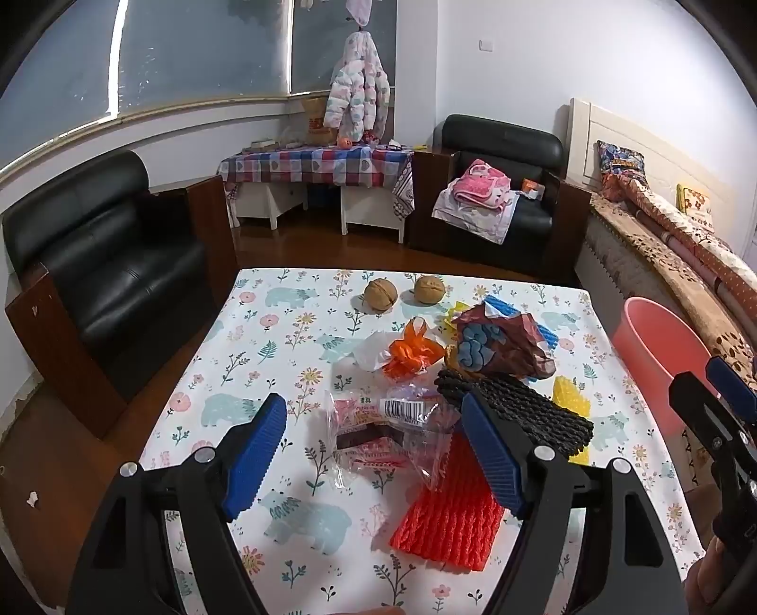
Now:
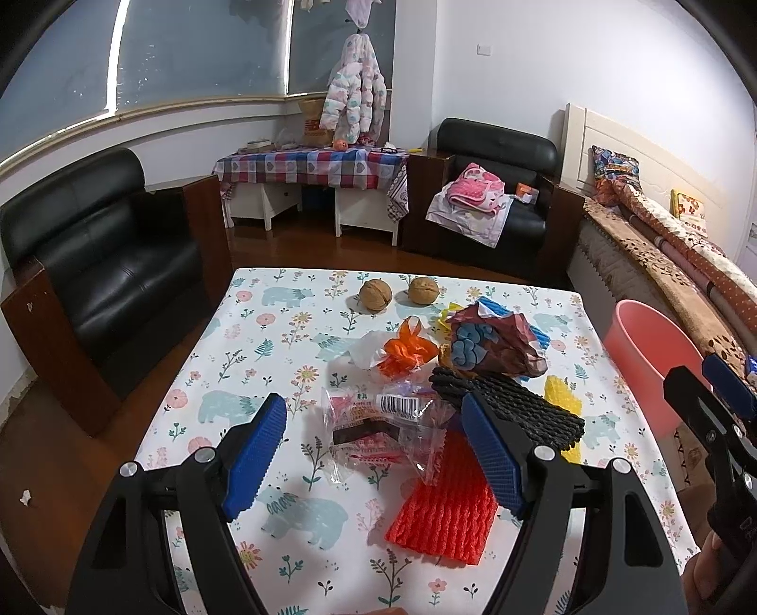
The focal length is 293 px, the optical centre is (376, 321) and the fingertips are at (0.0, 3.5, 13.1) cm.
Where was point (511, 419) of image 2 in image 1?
[518, 422]
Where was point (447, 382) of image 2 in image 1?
[453, 386]
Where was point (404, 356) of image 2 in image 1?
[409, 358]
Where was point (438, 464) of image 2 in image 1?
[443, 470]
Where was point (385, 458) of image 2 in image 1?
[390, 463]
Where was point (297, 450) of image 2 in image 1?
[301, 454]
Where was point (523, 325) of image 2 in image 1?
[531, 325]
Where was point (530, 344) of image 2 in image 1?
[537, 345]
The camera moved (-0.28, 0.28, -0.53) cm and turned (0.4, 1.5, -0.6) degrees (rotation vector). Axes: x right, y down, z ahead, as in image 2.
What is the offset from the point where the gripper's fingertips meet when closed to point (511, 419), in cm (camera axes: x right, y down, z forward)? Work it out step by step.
Same point in image 1: (518, 422)
Lens distortion: too large to triangulate
Estimated depth ≈ 16.1 cm
Right of the camera ≈ 8.5 cm
Down from the camera ≈ 6.1 cm
From the fingertips = (right, down, depth) - fingertips = (8.5, 6.1, 16.1) - (0.0, 3.5, 13.1) = (8.5, 2.6, 3.0) cm
Is that point where the fingertips would close? no
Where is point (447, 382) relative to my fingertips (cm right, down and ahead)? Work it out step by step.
Same point in image 1: (453, 386)
Lens distortion: small
Without the rotation = (453, 386) rotated by (-0.4, -1.5, 0.6) degrees = (444, 388)
Shift in y = 388 - 382 = 6 px, too small to triangulate
Estimated depth ≈ 18.7 cm
Right of the camera ≈ 4.7 cm
Down from the camera ≈ 4.1 cm
From the fingertips = (right, down, depth) - fingertips = (4.7, 4.1, 18.7) - (0.0, 3.5, 13.1) = (4.7, 0.6, 5.6) cm
Is that point where the fingertips would close? no
